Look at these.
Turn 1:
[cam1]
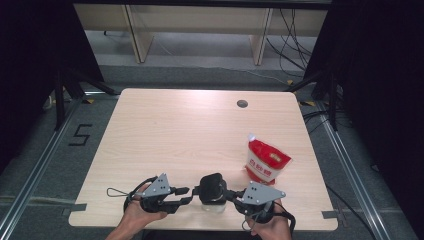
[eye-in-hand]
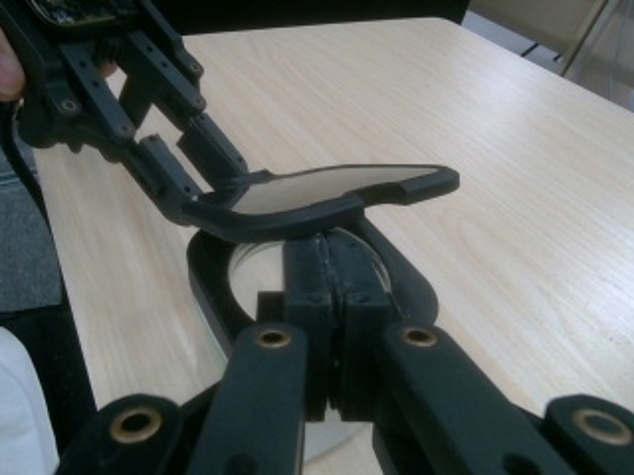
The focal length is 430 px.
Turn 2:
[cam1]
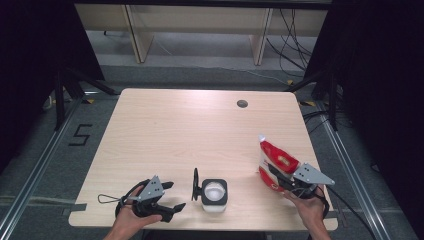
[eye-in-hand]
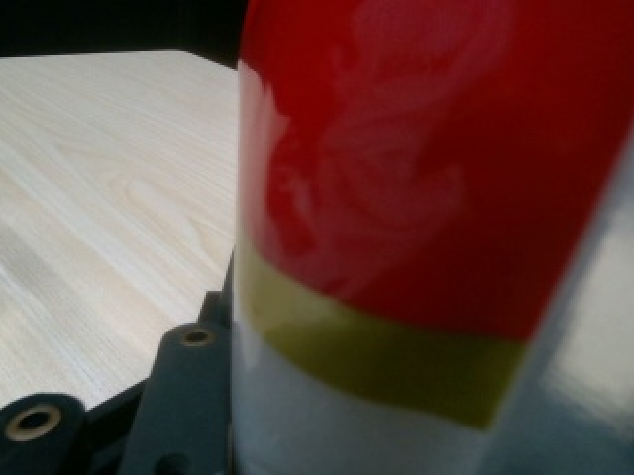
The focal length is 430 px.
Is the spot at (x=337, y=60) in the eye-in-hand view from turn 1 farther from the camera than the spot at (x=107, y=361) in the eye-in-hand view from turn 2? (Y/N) Y
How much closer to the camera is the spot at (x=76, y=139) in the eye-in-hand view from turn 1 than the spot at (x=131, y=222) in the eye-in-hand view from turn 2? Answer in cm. 10.8
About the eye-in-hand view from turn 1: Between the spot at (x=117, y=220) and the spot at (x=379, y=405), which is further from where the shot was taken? spot at (x=117, y=220)
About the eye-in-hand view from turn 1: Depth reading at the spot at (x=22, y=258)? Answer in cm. 97.8
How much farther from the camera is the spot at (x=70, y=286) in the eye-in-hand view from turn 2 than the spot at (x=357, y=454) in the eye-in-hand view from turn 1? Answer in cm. 3.1
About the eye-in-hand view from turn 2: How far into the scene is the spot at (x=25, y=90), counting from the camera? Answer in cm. 44.4
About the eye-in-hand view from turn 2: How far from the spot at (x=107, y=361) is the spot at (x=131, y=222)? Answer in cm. 11.6
